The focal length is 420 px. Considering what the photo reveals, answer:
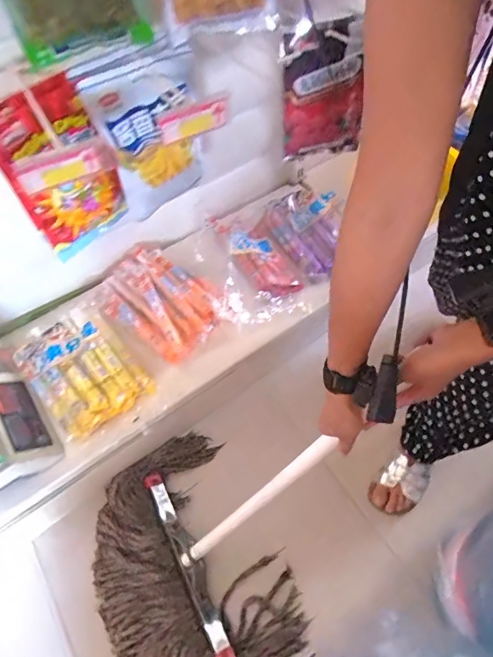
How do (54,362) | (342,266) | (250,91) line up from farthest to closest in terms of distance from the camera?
(250,91), (54,362), (342,266)

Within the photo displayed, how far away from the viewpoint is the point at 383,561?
2.797 ft

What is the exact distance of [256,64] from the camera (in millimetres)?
1000

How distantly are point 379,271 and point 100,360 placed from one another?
68.2 cm

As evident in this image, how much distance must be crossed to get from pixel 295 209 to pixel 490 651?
0.963 metres

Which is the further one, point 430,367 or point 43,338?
point 43,338

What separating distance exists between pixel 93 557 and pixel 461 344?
0.867m

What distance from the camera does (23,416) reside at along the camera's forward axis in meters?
0.856

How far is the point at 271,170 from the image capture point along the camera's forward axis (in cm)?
124.5

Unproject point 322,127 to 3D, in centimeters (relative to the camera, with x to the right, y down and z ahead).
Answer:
(14.7, -38.7, 81.6)

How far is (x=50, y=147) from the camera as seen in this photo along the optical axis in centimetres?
66.9

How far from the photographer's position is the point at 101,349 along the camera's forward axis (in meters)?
0.903

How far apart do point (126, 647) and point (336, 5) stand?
4.243 feet

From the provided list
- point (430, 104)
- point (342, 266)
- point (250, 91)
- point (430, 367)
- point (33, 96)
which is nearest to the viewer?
point (430, 104)

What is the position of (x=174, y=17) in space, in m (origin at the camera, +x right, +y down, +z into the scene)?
(-0.089, -0.389, 0.529)

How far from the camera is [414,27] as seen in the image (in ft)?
0.877

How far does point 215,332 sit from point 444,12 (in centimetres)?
73.9

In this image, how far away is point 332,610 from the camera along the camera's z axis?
31.86 inches

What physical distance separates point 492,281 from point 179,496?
0.734 m

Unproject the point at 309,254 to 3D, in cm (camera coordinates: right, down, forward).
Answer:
(15.3, -18.1, 103.1)

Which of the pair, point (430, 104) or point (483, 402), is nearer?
point (430, 104)

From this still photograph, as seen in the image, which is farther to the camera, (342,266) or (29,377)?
(29,377)

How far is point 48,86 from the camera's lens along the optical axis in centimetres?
63.2
